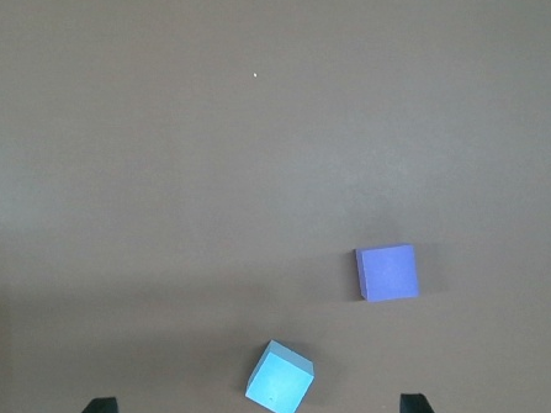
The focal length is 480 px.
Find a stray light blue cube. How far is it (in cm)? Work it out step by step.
Position in the image: (281, 379)
Endpoints: (265, 407), (296, 352)
Apparent size = sqrt((296 - 265)**2 + (407 - 352)**2) = 63 px
Actual size ~ 7.3 cm
Depth = focal length * actual size / apparent size = 480 * 7.3 / 63 = 55.6 cm
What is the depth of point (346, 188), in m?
0.603
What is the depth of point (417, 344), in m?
0.607
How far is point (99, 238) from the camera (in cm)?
60.5
